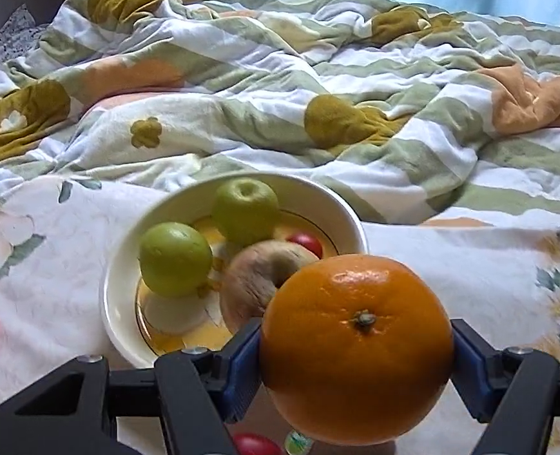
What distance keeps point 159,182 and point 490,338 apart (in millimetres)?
606

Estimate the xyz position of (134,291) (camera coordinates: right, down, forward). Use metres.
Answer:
(-0.113, 0.049, 0.357)

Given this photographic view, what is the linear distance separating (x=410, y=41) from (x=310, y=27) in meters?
0.230

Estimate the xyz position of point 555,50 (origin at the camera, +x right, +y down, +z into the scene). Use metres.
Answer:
(0.606, -0.400, 0.894)

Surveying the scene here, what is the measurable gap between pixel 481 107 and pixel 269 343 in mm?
702

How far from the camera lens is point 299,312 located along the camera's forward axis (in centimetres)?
11.4

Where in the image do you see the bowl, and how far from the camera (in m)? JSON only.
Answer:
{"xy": [347, 211], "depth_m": 0.346}

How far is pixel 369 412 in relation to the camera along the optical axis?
107mm

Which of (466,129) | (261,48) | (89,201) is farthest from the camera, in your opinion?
(261,48)

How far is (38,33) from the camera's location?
50.06 inches

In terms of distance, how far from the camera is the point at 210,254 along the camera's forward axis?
0.345 meters

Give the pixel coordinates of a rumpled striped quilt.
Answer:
[347, 101]

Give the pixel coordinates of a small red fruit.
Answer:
[307,242]

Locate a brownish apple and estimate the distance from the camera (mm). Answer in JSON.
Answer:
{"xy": [254, 284], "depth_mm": 273}

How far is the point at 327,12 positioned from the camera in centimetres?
108.6

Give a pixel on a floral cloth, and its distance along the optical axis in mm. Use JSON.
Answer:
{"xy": [509, 282], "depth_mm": 316}

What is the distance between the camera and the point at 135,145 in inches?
32.48

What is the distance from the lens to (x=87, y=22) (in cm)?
109.3

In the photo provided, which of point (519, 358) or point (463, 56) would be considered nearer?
point (519, 358)

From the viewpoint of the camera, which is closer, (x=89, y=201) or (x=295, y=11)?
(x=89, y=201)

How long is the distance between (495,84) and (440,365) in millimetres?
763

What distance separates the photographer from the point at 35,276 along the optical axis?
0.403 meters
